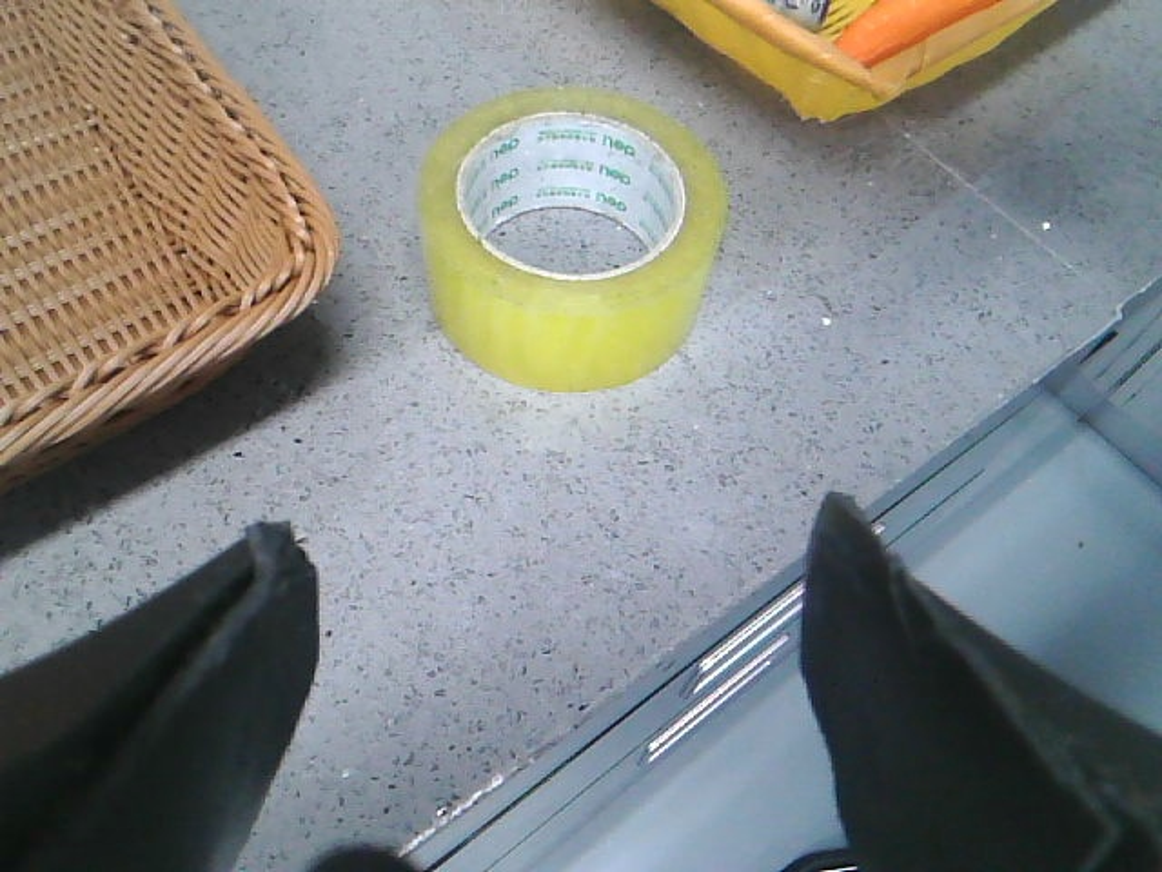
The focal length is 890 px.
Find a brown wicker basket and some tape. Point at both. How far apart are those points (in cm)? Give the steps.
Brown wicker basket: at (167, 231), depth ≈ 33.9 cm
Tape: at (587, 149), depth ≈ 35.1 cm
Gap in the image plane ≈ 16.3 cm
Depth gap = 35.1 − 33.9 = 1.2 cm
Distance = √(gap in the image plane² + depth gap²) = √(16.3² + 1.2²) = 16.3 cm
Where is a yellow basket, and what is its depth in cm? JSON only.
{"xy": [825, 82], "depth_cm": 35.5}
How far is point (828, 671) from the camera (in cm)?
11.1
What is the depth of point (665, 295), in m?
0.299
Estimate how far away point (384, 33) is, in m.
0.431
